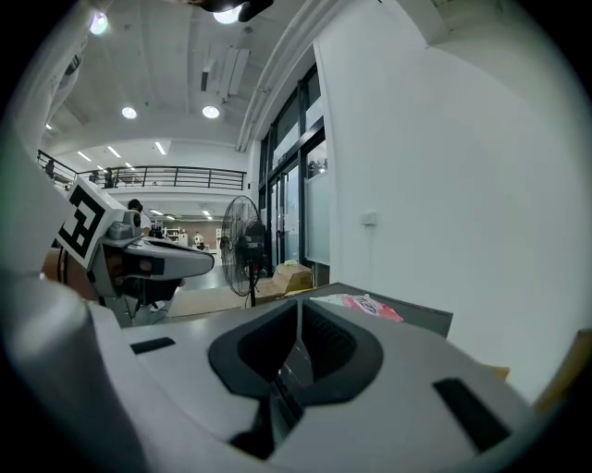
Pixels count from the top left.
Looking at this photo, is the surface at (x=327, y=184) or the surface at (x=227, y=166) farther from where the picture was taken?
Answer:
the surface at (x=227, y=166)
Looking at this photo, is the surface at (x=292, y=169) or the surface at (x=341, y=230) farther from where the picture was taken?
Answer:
the surface at (x=292, y=169)
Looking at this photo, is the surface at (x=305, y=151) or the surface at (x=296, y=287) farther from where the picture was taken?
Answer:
the surface at (x=305, y=151)
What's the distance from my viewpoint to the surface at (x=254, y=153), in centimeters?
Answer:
around 408 cm
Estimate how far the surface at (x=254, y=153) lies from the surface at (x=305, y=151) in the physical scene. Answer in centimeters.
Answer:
around 281 cm
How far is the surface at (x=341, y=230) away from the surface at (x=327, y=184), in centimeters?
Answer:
around 85 cm
